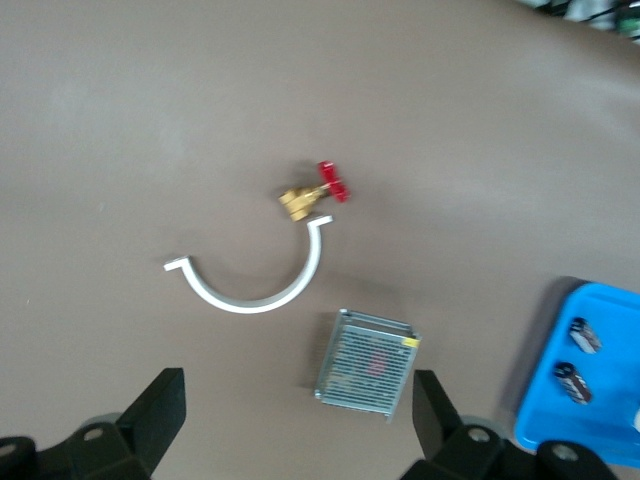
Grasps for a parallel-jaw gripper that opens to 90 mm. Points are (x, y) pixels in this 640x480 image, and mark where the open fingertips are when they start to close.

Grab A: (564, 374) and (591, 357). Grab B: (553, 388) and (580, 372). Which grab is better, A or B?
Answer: B

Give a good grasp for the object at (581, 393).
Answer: [[552, 388], [580, 371]]

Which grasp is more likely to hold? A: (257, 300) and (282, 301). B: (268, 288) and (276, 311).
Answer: B

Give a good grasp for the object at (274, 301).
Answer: [[266, 290], [273, 311]]

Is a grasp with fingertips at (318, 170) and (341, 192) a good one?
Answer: No

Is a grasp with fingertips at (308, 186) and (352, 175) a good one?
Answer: Yes

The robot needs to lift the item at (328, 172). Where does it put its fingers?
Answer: [[316, 190], [343, 173]]

